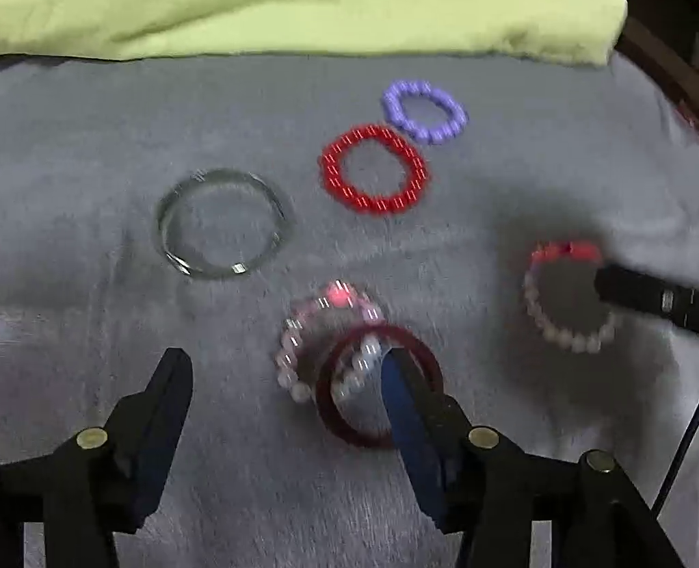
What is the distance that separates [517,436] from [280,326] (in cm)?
11.1

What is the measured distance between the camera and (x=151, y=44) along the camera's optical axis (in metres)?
0.25

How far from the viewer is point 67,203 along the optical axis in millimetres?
181

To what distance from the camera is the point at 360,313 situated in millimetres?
178

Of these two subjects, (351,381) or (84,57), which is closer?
(351,381)

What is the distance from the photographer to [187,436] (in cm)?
14.0

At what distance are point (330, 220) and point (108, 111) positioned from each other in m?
0.17

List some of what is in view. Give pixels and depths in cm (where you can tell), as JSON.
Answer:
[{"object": "grey cloth", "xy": [11, 191], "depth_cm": 17.6}, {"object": "dark red bangle", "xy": [336, 421]}, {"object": "red bead bracelet", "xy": [373, 181]}, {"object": "clear pink bead bracelet", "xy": [295, 335]}, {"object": "silver bangle", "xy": [223, 226]}, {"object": "purple bead bracelet", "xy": [425, 113]}]

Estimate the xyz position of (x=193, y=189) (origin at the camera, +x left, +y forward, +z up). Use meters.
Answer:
(0.079, 0.198, 0.048)

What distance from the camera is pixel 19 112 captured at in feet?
0.68

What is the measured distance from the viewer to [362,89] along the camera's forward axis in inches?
10.47

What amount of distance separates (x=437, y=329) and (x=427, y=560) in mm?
97

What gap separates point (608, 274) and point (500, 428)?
80mm

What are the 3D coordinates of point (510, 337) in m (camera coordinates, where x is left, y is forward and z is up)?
(-0.075, 0.183, -0.025)

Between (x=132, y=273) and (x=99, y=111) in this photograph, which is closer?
(x=132, y=273)

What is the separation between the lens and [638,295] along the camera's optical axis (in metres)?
0.15

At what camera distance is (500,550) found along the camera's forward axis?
0.05 meters

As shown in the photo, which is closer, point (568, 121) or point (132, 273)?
point (132, 273)
